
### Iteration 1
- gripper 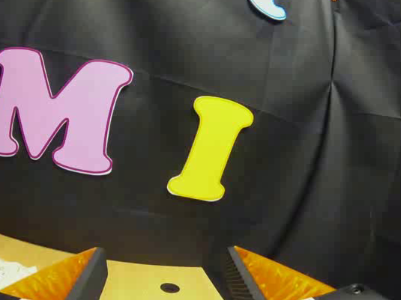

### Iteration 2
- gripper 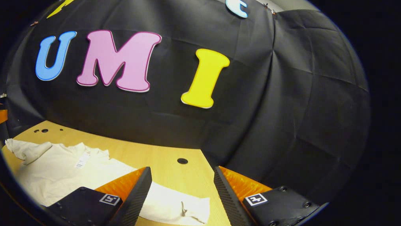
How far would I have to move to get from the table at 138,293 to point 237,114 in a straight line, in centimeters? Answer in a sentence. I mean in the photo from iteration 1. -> It's about 59.6cm.
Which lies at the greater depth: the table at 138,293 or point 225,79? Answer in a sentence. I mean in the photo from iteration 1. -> Point 225,79 is further away.
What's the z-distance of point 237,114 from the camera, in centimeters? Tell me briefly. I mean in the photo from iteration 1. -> Maybe 64.8cm.
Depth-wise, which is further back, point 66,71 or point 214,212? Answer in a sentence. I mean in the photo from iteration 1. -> It's point 214,212.
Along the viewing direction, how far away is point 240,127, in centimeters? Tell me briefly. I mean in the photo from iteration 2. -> Approximately 71.3cm.
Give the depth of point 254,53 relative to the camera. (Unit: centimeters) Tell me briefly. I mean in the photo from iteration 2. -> Close to 61.9cm.
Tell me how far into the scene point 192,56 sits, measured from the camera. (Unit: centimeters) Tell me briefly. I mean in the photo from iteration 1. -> Depth: 60.6cm.
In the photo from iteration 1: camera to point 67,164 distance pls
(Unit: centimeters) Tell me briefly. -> Roughly 52.1cm.
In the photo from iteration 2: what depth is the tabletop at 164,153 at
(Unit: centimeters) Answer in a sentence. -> I'd say 58.0cm.
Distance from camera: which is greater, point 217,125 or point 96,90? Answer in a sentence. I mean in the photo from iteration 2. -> I'd go with point 217,125.
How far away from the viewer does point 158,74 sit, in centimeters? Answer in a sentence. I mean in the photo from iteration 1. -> The depth is 57.8cm.
